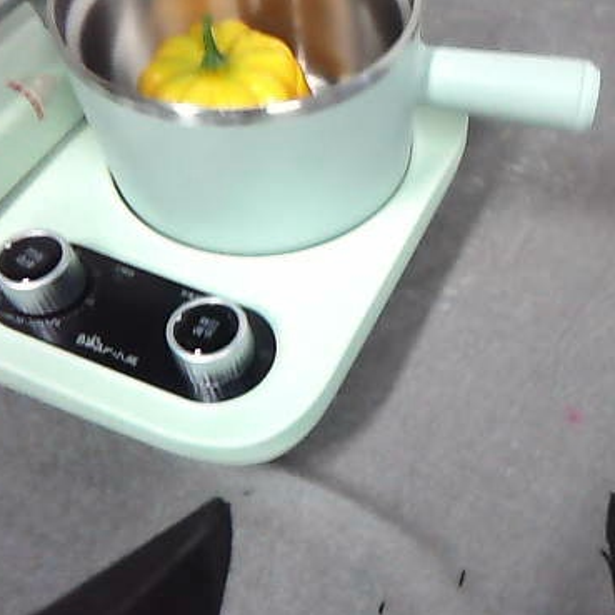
(1) So is the pumpkin at <224, 65> left of the fingers, or right of them?
Solution: left
(2) gripper has to go left to reach the steamer at <272, 169>?
Solution: yes
(3) how far is the pumpkin at <224, 65> in front of gripper along the direction its pointing
Use cm. A rough figure will do.
Solution: about 26 cm
